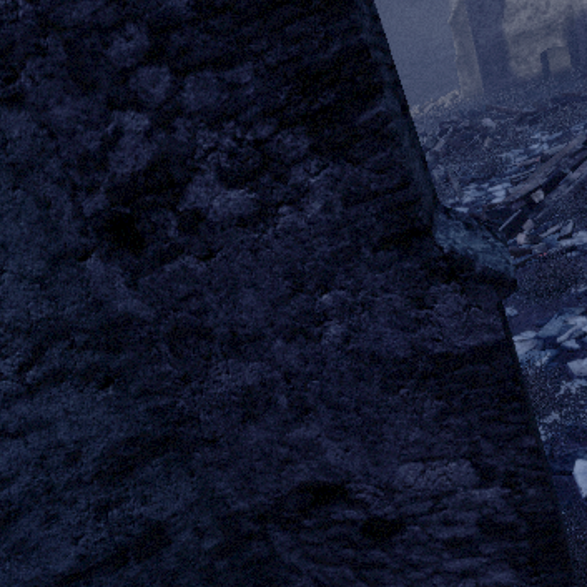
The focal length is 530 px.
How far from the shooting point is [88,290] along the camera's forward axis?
2525 mm

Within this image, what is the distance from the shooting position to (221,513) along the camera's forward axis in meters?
2.92

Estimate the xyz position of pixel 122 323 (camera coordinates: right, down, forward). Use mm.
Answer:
(-791, 156, 2561)

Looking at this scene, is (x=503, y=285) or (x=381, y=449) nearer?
(x=503, y=285)

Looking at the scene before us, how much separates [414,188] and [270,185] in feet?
1.85

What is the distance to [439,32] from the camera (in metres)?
35.4

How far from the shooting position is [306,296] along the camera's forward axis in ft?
7.55

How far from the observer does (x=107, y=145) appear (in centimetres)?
226

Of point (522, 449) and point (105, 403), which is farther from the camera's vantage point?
point (105, 403)

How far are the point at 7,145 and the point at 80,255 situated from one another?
19.5 inches

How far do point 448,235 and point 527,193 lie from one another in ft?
25.3

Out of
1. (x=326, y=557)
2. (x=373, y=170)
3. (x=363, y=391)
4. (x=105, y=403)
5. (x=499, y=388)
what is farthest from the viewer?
(x=326, y=557)

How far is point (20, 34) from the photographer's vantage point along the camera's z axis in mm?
2177

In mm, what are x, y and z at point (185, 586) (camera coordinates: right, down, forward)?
(-611, 1673, 2901)

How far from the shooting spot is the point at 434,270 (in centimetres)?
213

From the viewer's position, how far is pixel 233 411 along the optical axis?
262 centimetres

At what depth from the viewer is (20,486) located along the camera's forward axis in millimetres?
2520

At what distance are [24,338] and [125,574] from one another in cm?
137

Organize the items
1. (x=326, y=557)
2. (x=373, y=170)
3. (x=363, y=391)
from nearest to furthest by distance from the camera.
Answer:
(x=373, y=170) → (x=363, y=391) → (x=326, y=557)

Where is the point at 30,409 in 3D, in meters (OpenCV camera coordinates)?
(-1.20, 0.55, 2.50)

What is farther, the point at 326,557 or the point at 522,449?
the point at 326,557

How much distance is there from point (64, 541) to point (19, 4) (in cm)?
233

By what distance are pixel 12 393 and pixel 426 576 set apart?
2.34 m
